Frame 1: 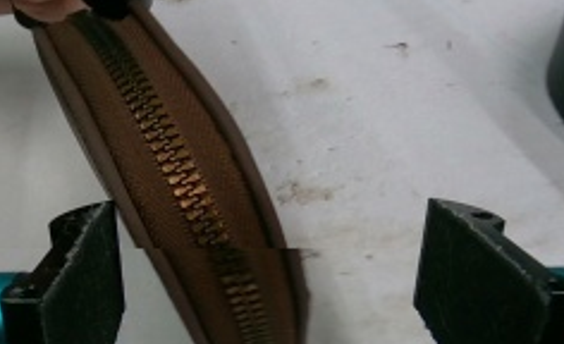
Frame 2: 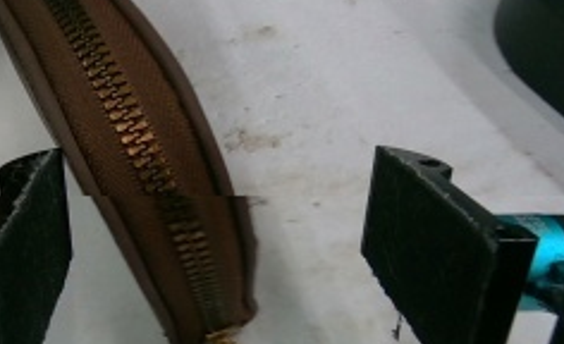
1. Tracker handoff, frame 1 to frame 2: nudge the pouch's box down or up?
up
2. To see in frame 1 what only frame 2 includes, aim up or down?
down
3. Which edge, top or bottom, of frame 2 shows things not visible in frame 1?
bottom
